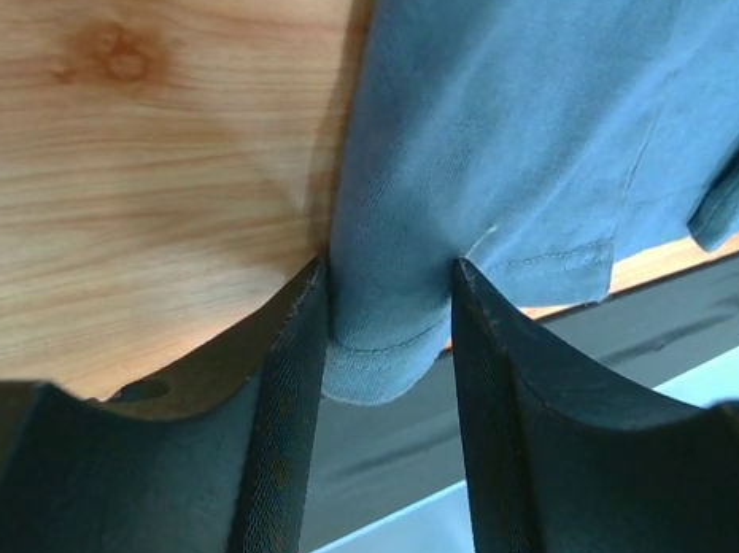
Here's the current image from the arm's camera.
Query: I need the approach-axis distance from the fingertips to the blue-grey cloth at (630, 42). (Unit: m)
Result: 0.032 m.
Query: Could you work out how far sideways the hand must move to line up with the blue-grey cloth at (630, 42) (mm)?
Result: 54 mm right.
